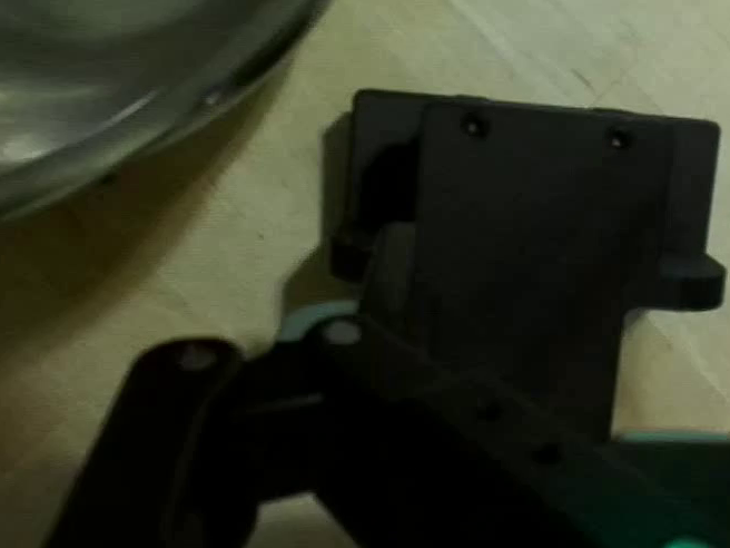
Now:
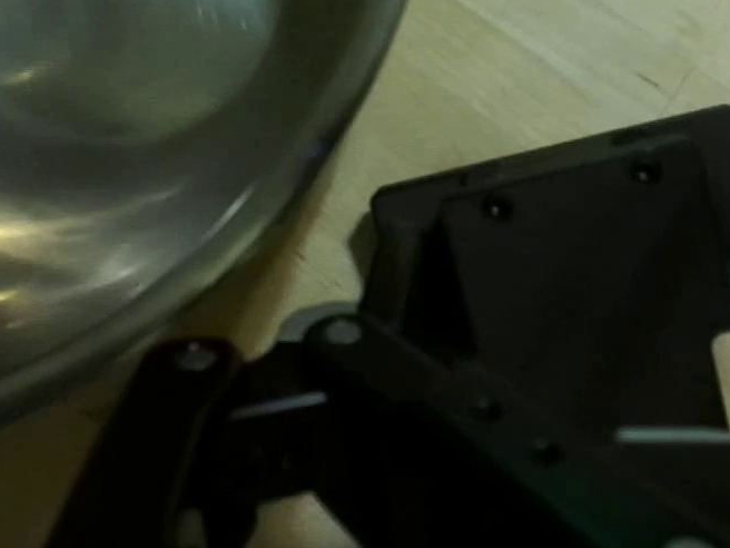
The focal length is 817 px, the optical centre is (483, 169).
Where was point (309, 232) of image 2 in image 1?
[233, 162]
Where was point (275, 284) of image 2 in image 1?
[187, 201]
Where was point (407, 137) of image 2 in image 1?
[344, 85]
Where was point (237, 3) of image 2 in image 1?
out of view
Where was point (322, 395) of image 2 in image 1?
on the gripper
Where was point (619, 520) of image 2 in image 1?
on the gripper
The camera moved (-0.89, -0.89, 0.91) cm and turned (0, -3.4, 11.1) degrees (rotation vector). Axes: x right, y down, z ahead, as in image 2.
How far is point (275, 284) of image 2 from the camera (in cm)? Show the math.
Same point in image 1: (187, 201)
Lens distortion: small
With the camera's turn undone = (187, 201) rotated by (0, 3.4, -11.1) degrees = (252, 251)
Shift in y = 251 - 284 = -33 px
Pixels from centre = 251 - 169 = 82 px
Depth = (focal length × move down - pixels from centre × move ahead) / shift = (817 × (-0.89) - 82 × 0.91) / (-33) = (-727.13 - 74.62) / (-33) = -801.75 / (-33) = 24.3 cm
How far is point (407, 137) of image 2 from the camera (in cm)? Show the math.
Same point in image 1: (344, 85)
Lens distortion: small
With the camera's turn undone = (344, 85) rotated by (0, 3.4, -11.1) degrees = (380, 109)
Shift in y = 109 - 137 = -28 px
Pixels from centre = 109 - 169 = -60 px
Depth = (focal length × move down - pixels from centre × move ahead) / shift = (817 × (-0.89) - (-60) × 0.91) / (-28) = (-727.13 - (-54.6)) / (-28) = -672.53 / (-28) = 24.0 cm
